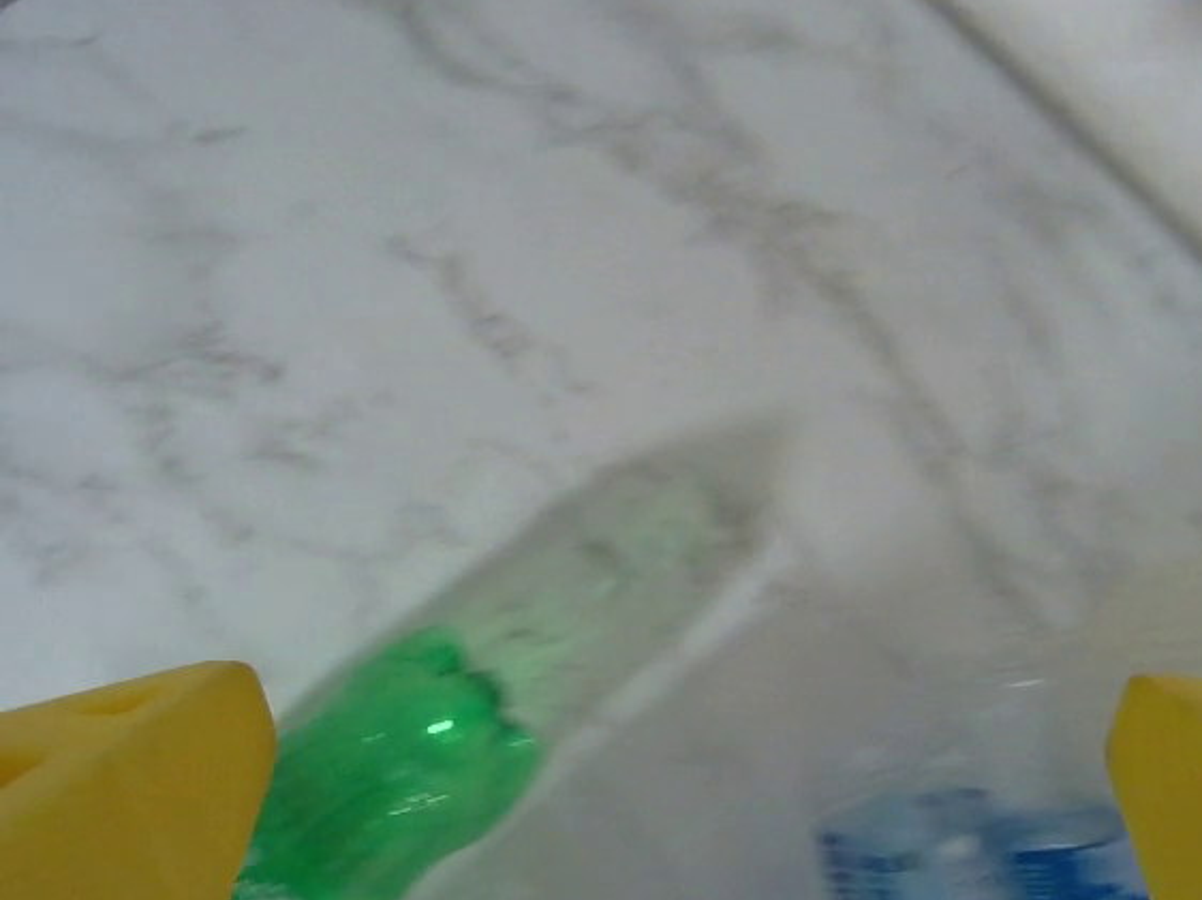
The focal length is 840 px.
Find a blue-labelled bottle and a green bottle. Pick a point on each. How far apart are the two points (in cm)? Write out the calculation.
Blue-labelled bottle: pixel (1006, 883), depth ≈ 28.6 cm
Green bottle: pixel (366, 800), depth ≈ 21.4 cm
Offset across the image ≈ 20.2 cm
Depth offset = 28.6 - 21.4 = 7.2 cm
Distance = sqrt(offset across the image^2 + depth offset^2) = sqrt(20.2^2 + 7.2^2) = 21.4 cm
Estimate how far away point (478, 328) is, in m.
0.32
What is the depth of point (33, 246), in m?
0.27
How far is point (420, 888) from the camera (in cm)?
26.2
